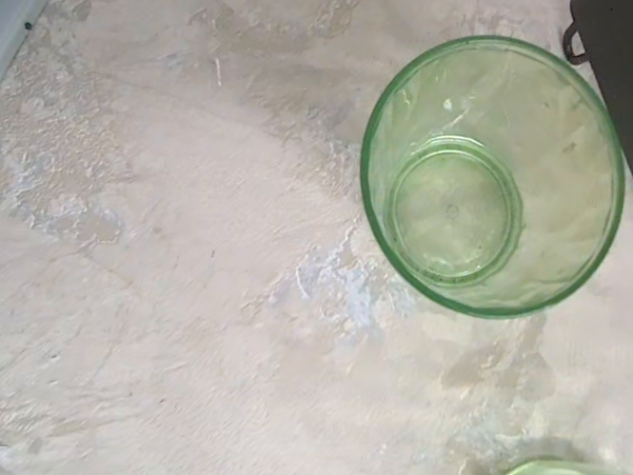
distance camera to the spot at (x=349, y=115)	11 inches
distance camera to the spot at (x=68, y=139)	12 inches
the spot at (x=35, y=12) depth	12 inches
